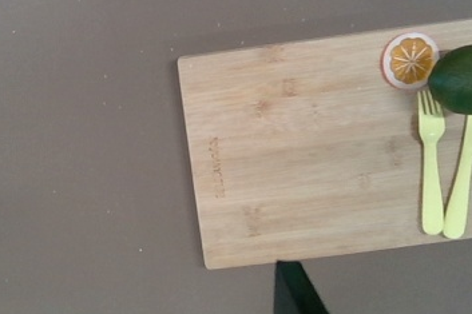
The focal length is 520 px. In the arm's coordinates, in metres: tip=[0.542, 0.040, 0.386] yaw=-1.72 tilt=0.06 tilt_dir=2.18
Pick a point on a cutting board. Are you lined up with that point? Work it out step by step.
Cutting board: at (306, 143)
Spot straight below the gripper: (164, 83)
Gap right in the picture ~ 0.148 m
Gap up in the picture ~ -0.063 m
Picture right, in the arm's axes = (cos(yaw), sin(yaw)) = (cos(-1.72), sin(-1.72)) = (-0.149, -0.989)
Picture up, in the arm's axes = (-sin(yaw), cos(yaw)) = (0.989, -0.149)
Move = gap right * picture right + gap up * picture up = 0.148 * (-0.149, -0.989) + (-0.063) * (0.989, -0.149) = (-0.084, -0.137) m
Goal = tip + move = (0.542, 0.040) + (-0.084, -0.137) = (0.458, -0.097) m
Distance to move = sqrt((-0.084)**2 + (-0.137)**2) = 0.161 m
Lined up (within 0.02 m)? 0.161 >= 0.02, so no
